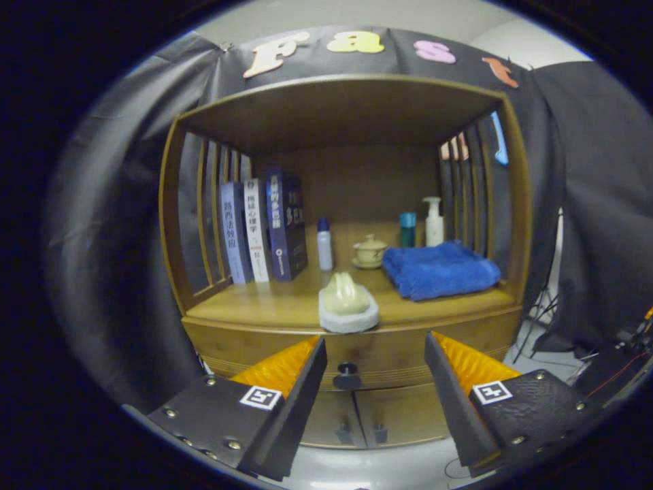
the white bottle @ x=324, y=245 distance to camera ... 517 mm
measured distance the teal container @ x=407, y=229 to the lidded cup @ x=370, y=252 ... 109 mm
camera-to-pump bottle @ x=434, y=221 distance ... 484 mm
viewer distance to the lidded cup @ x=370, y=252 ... 486 mm
